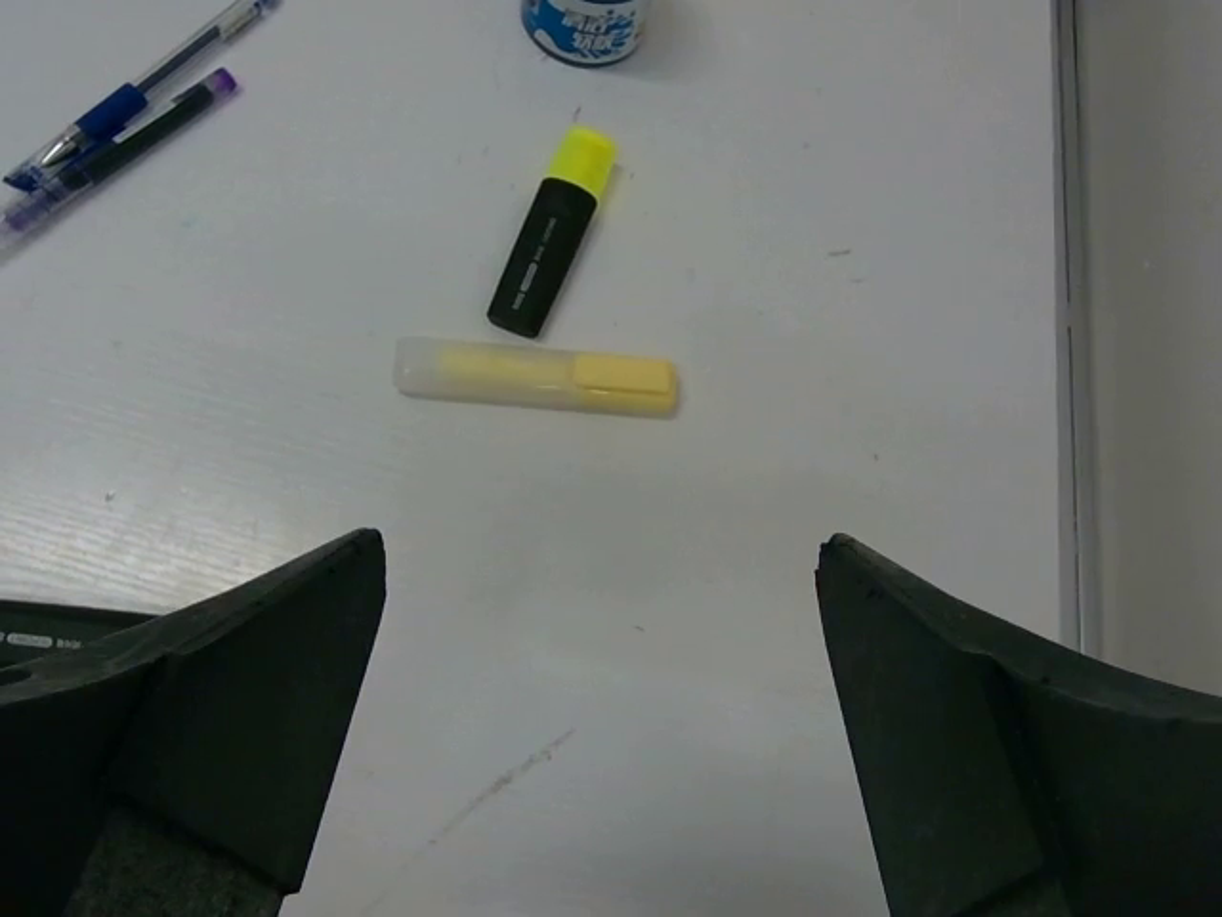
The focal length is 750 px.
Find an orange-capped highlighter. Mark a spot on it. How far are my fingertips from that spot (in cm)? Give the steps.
Where the fingertips would meet: pixel (598, 549), depth ≈ 14.9 cm
Orange-capped highlighter: pixel (451, 371), depth ≈ 30.9 cm
Forward = object depth - fingertip depth = 30.9 - 14.9 = 16.0 cm
Right of the fingertips ≈ -6.7 cm
Down from the fingertips ≈ -5.3 cm
Total distance = √(forward² + right² + down²) = √(16.0² + (-6.7)² + (-5.3)²) = 18.1 cm
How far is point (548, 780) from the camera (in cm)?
27.9
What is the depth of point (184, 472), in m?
0.286
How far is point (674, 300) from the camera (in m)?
0.348
